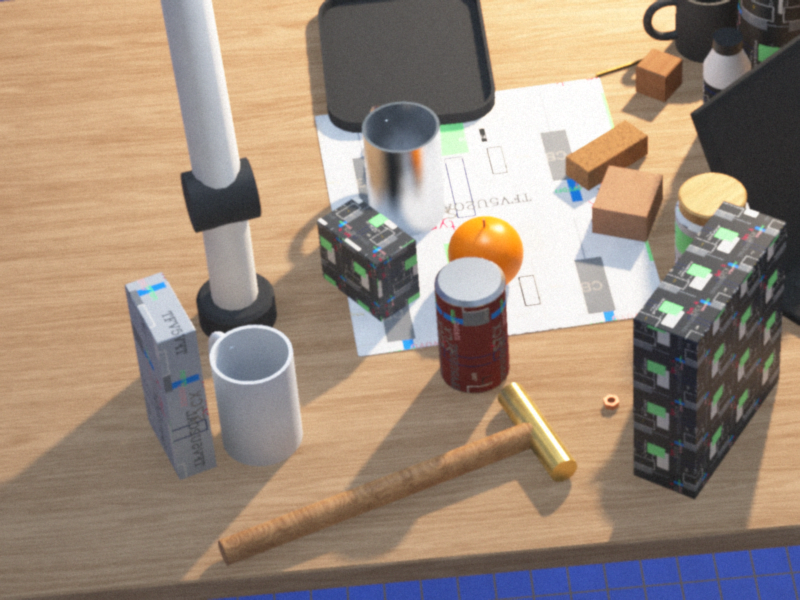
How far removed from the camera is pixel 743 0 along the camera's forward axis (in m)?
2.879

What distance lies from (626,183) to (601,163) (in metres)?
0.048

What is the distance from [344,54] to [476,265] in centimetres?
49.6

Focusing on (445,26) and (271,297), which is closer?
(271,297)

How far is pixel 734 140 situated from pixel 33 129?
2.514 feet

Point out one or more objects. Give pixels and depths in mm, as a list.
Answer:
- box (707, 348): 2439 mm
- mug (404, 165): 2758 mm

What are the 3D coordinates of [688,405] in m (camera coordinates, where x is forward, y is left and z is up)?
(2.471, -0.252, -0.092)

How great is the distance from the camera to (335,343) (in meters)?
2.723

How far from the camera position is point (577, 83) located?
2.978 meters

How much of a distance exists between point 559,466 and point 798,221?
375 mm

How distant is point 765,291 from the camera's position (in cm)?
252.6

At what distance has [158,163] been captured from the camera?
2.928 m

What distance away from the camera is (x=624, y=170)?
2823 mm

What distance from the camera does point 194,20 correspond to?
2.523 m

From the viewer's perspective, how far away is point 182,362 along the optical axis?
251.0cm

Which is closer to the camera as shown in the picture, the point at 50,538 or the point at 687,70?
the point at 50,538

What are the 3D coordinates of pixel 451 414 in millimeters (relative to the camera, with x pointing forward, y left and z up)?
(2646, -48, -107)

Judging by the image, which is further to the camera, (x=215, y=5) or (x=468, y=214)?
(x=215, y=5)
